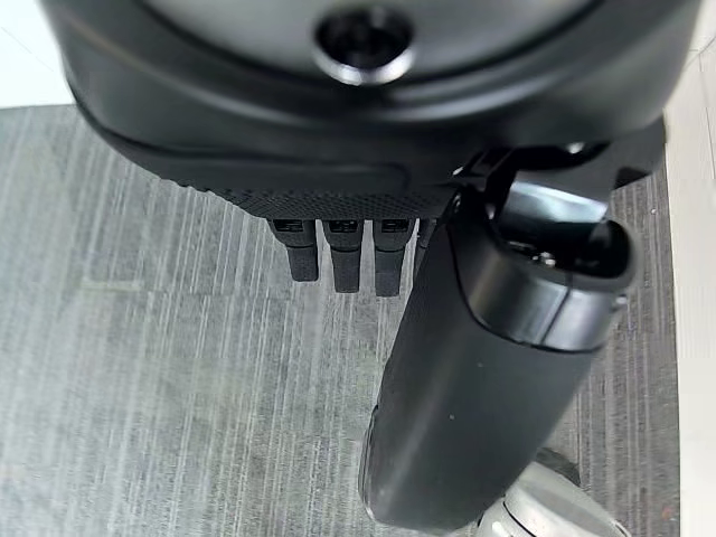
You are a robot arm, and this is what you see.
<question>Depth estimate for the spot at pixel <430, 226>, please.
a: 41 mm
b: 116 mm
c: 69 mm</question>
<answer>b: 116 mm</answer>
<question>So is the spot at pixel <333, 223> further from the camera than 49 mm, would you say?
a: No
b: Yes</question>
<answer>b: Yes</answer>
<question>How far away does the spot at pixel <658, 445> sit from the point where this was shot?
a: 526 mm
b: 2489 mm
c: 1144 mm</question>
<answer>a: 526 mm</answer>
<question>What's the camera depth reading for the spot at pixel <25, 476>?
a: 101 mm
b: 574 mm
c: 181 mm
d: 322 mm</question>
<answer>b: 574 mm</answer>
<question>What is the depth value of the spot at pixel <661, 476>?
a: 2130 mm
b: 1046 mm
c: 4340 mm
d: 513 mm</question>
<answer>d: 513 mm</answer>
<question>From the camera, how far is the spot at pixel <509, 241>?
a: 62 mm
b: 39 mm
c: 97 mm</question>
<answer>a: 62 mm</answer>
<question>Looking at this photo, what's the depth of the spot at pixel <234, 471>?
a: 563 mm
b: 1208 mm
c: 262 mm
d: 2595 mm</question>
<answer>a: 563 mm</answer>
